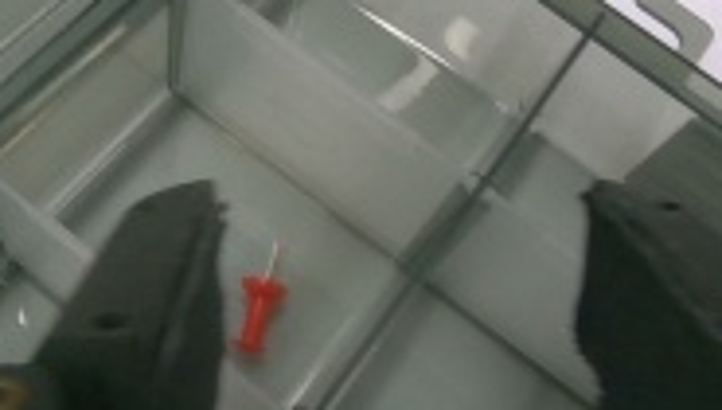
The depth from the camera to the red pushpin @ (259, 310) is 15.9 cm.
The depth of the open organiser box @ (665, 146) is 17.4 cm.
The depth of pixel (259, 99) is 15.8 cm.
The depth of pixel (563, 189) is 19.1 cm.
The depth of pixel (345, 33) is 19.4 cm.
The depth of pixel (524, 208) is 18.8 cm.
